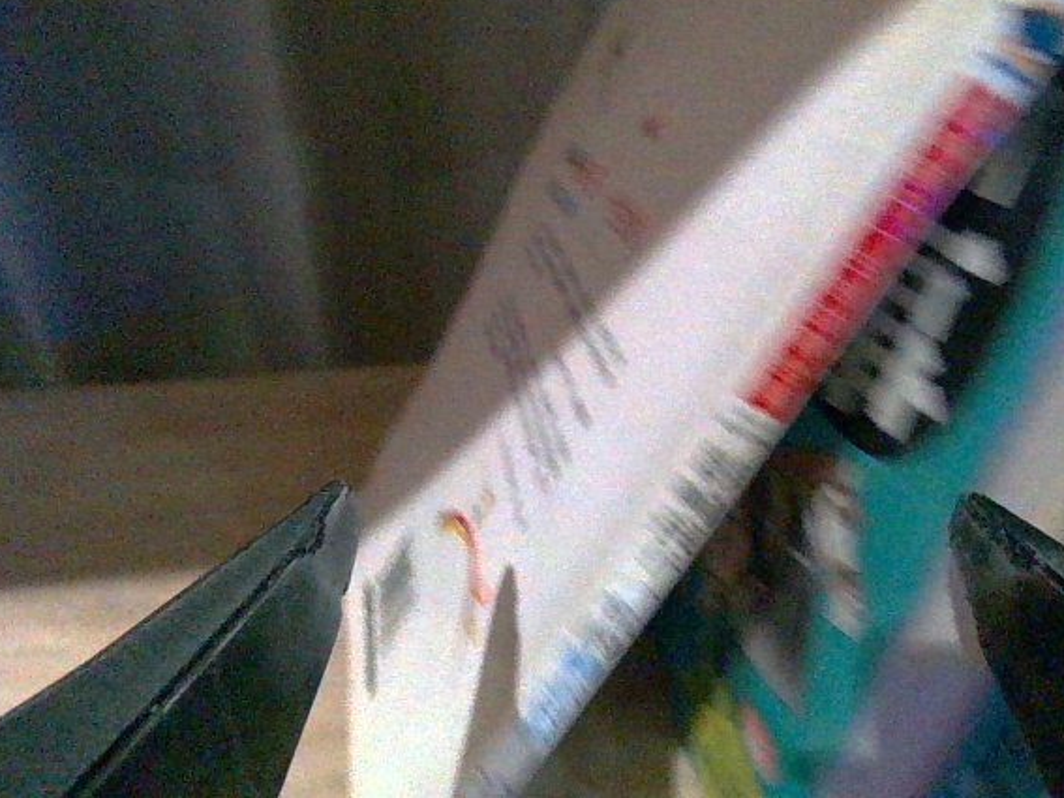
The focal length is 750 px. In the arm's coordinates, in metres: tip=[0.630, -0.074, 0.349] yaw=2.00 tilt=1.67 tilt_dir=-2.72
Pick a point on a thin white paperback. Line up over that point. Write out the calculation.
Thin white paperback: pixel (738, 331)
Where the gripper would land: (652, 519)
Offset right in the picture ≈ 0.012 m
Offset up in the picture ≈ 0.011 m
Picture right, in the arm's axes = (cos(yaw), sin(yaw)) = (cos(2.00), sin(2.00)) = (-0.416, 0.909)
Picture up, in the arm's axes = (-sin(yaw), cos(yaw)) = (-0.909, -0.416)
Move = offset right · picture right + offset up · picture up = 0.012 · (-0.416, 0.909) + 0.011 · (-0.909, -0.416) = (-0.015, 0.006) m
Target = tip + move = (0.630, -0.074) + (-0.015, 0.006) = (0.615, -0.068) m
Length of the move = √((-0.015)² + 0.006²) = 0.016 m
Lined up before the move (within 0.02 m)? 0.016 < 0.02, so yes
